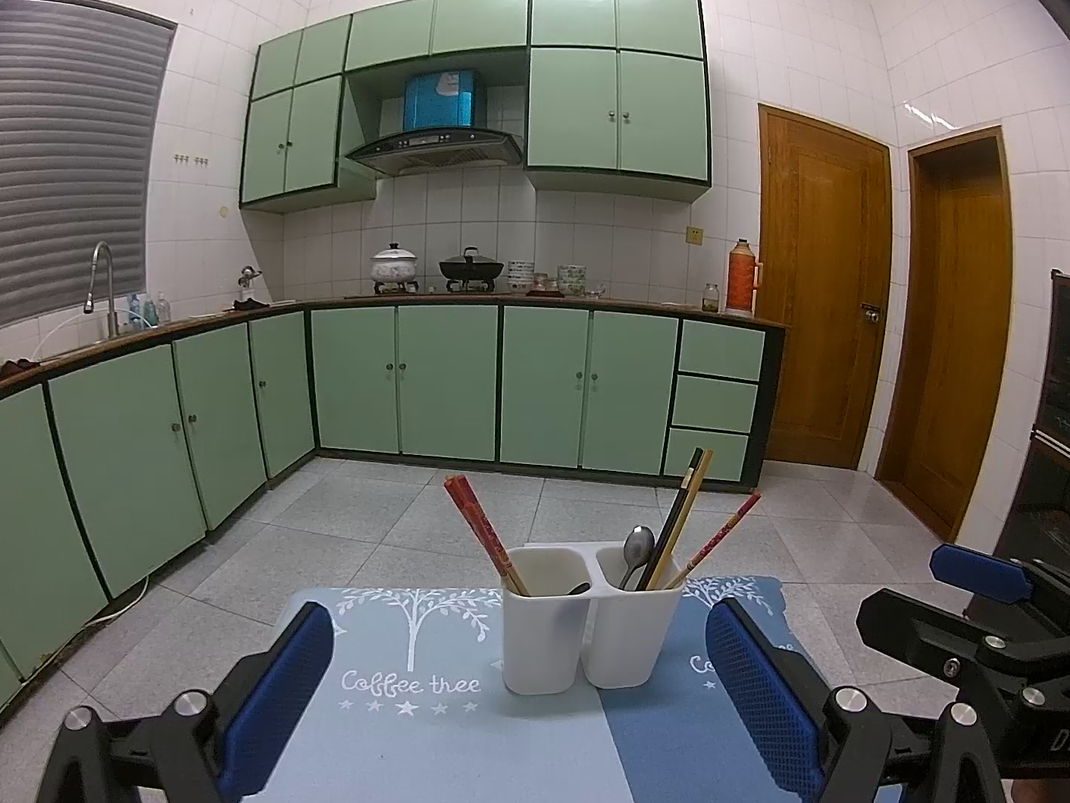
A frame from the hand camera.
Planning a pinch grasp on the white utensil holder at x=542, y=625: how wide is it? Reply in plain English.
It measures about 7 cm.
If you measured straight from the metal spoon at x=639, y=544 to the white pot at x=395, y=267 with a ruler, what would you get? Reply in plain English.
Around 204 cm, point to point.
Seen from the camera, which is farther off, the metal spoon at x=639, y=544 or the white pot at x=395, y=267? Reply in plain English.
That's the white pot.
